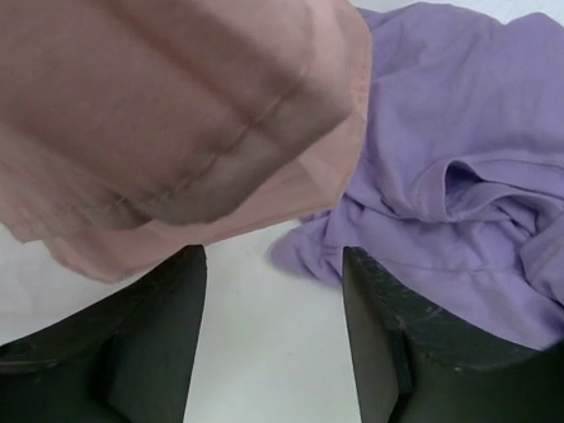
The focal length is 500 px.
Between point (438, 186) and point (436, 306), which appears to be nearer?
point (436, 306)

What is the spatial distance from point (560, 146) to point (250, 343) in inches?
10.99

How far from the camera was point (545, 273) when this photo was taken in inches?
12.68

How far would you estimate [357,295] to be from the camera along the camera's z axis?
0.113 metres

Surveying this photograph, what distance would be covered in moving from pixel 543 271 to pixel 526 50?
16.4 cm

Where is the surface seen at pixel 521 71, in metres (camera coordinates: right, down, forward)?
(0.175, -0.102, 0.357)

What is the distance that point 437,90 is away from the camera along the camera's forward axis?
0.373m

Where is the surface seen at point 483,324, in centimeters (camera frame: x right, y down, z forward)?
(14.4, 8.1, 35.4)

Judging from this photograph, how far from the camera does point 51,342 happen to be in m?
0.079

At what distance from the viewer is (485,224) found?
13.94 inches

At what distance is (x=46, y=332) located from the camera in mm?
86

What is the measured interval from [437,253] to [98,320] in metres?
0.306

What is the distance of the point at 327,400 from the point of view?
1.276 ft

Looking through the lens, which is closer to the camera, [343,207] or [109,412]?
[109,412]

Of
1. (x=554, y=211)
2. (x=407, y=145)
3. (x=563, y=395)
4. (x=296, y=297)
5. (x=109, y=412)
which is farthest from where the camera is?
(x=296, y=297)

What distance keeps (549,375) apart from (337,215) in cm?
35.9

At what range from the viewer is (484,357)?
67 mm

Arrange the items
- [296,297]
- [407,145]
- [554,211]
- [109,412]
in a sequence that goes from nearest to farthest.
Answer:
[109,412] < [554,211] < [407,145] < [296,297]

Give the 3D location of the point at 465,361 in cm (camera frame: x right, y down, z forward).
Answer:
(2.4, 1.9, 6.4)

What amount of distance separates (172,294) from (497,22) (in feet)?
1.206

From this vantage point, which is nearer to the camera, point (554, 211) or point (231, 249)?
point (554, 211)

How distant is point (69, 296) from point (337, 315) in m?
0.254

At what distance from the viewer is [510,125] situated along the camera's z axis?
35.2cm
